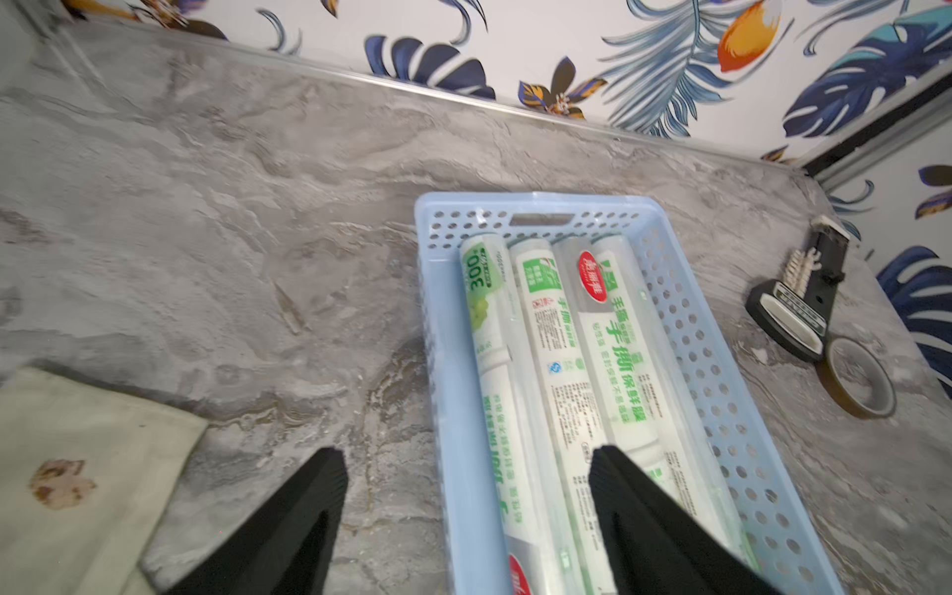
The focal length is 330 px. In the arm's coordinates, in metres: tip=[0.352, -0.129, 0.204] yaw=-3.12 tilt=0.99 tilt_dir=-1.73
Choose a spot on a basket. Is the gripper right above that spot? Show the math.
Basket: at (454, 215)
Going straight down, the gripper lands at: (407, 473)
Offset right in the image ≈ 0.020 m
Offset up in the image ≈ 0.188 m
Image right, in the arm's axes = (cos(yaw), sin(yaw)) = (cos(-3.12), sin(-3.12)) = (-1.000, -0.022)
Image up, in the arm's axes = (-sin(yaw), cos(yaw)) = (0.022, -1.000)
Move = offset right × image right + offset up × image up = 0.020 × (-1.000, -0.022) + 0.188 × (0.022, -1.000) = (-0.016, -0.188) m
New position = tip + move = (0.352, -0.129) + (-0.016, -0.188) = (0.336, -0.317) m
Length of the move = √((-0.016)² + (-0.188)²) = 0.189 m
Lined up (within 0.02 m)? 0.189 ≥ 0.02, so no
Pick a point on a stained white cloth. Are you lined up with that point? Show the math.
Stained white cloth: at (97, 552)
Going straight down, the gripper lands at: (407, 473)
Offset right in the image ≈ -0.178 m
Offset up in the image ≈ -0.038 m
Image right, in the arm's axes = (cos(yaw), sin(yaw)) = (cos(-3.12), sin(-3.12)) = (-1.000, -0.022)
Image up, in the arm's axes = (-sin(yaw), cos(yaw)) = (0.022, -1.000)
Move = offset right × image right + offset up × image up = -0.178 × (-1.000, -0.022) + (-0.038) × (0.022, -1.000) = (0.177, 0.042) m
New position = tip + move = (0.352, -0.129) + (0.177, 0.042) = (0.529, -0.087) m
Length of the move = √(0.177² + 0.042²) = 0.182 m
Lined up (within 0.02 m)? 0.182 ≥ 0.02, so no
